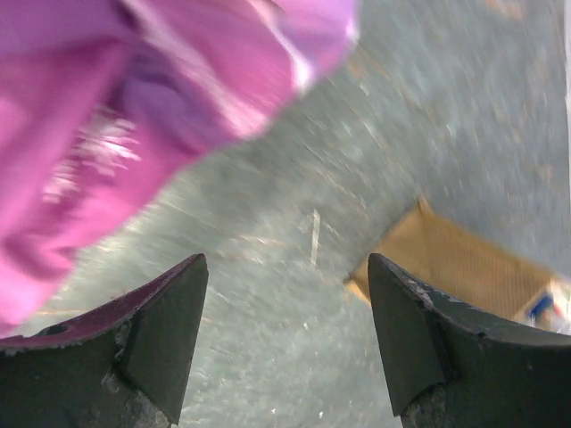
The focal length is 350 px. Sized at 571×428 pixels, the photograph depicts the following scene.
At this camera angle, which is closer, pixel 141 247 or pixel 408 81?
pixel 141 247

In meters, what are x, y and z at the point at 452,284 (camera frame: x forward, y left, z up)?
(0.344, -0.161, -0.071)

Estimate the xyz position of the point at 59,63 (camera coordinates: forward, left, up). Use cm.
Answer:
(18.5, 12.4, 8.0)

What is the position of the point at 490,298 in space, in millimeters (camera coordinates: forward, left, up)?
(318, -183, -78)

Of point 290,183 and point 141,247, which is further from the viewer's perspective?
point 290,183

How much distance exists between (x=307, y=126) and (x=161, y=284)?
0.224m

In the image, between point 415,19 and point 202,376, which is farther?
point 202,376

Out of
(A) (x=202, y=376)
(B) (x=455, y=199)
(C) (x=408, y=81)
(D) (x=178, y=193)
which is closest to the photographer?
(D) (x=178, y=193)

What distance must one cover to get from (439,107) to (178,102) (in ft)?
0.906

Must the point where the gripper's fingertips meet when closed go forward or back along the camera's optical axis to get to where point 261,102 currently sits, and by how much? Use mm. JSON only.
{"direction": "forward", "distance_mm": 71}

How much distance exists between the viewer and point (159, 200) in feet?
0.874

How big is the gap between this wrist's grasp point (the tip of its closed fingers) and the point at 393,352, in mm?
57

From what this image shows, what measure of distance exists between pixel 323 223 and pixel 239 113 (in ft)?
0.554

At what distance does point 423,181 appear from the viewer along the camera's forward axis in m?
0.403

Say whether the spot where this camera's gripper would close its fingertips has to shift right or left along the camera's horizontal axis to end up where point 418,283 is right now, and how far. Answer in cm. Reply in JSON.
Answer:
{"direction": "right", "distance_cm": 4.2}

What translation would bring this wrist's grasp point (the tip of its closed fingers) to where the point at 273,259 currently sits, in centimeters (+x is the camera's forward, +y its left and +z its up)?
(19.6, 1.5, -2.7)

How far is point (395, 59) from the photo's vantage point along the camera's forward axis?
1.033 feet

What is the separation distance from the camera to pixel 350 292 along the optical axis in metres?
0.423

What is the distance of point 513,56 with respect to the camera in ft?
1.268

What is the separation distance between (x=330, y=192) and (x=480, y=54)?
21.8 centimetres

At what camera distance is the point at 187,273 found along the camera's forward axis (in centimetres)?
11.9

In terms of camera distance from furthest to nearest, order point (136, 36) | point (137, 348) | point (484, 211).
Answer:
1. point (484, 211)
2. point (136, 36)
3. point (137, 348)

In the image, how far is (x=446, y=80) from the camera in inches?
13.97

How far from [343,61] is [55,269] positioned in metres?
0.264

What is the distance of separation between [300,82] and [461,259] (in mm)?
249

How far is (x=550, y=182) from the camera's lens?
21.69 inches

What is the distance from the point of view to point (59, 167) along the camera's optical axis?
0.194m
